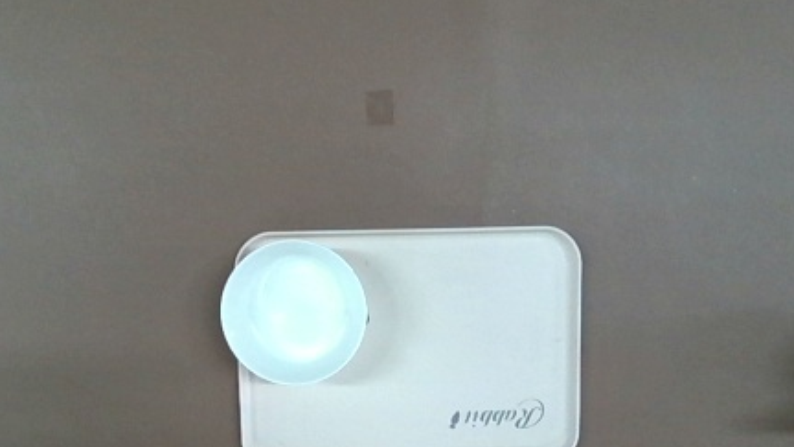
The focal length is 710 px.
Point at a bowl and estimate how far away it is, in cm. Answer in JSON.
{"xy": [294, 298], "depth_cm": 61.6}
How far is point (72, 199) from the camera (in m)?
0.62
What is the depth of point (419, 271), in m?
0.63
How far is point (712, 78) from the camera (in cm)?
62.0
